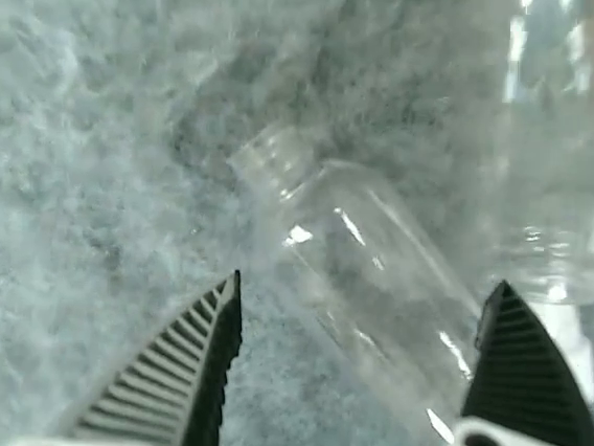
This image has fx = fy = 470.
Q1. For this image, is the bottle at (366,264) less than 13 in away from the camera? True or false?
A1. True

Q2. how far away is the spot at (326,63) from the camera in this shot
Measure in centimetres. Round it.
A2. 13

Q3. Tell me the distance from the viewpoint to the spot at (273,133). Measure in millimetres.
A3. 135

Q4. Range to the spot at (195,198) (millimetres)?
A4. 139

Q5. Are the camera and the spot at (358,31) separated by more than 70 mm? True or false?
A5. True

